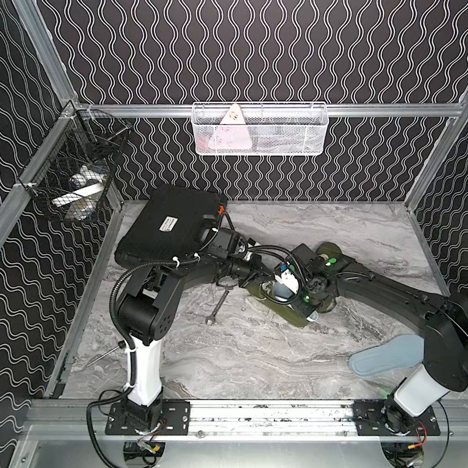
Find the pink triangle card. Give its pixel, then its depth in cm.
(232, 132), 88.0 cm
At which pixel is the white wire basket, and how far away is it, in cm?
(270, 129), 130.2 cm
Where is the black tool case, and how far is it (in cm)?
(167, 230), 104.8 cm
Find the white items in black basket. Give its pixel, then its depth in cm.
(86, 183), 86.8 cm
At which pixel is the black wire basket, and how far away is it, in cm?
(71, 171), 96.2 cm
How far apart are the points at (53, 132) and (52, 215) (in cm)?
23.2
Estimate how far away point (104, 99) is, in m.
0.949
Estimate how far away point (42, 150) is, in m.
0.798
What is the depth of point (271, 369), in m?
0.841
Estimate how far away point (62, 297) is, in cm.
91.9
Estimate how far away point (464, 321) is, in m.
0.492
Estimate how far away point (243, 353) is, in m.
0.866
